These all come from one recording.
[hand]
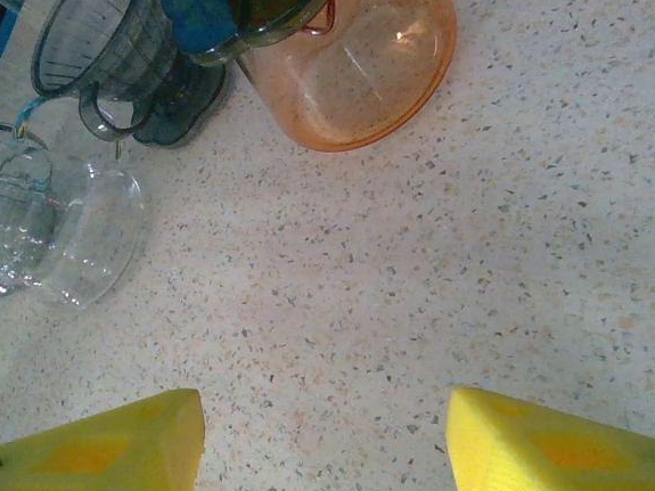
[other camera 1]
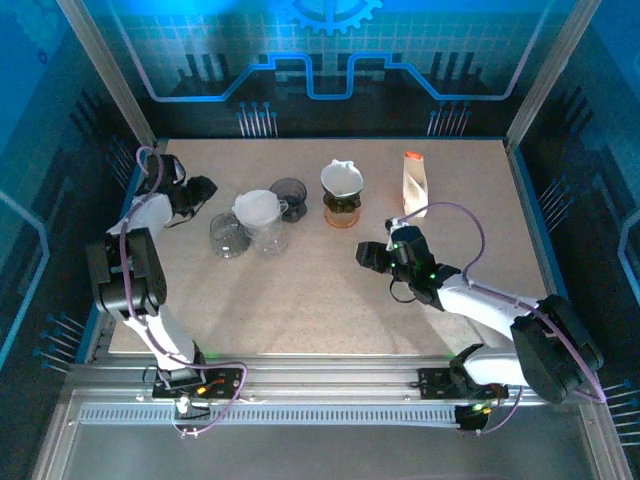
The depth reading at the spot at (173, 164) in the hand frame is 30.6 centimeters.
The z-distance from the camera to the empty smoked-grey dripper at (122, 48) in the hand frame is 23.7 centimeters.
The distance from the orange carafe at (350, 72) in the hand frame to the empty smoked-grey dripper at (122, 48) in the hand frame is 12.4 centimeters.
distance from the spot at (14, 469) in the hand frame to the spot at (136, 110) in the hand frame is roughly 27.4 centimeters
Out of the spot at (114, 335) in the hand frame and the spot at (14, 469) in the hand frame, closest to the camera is the spot at (14, 469) in the hand frame.
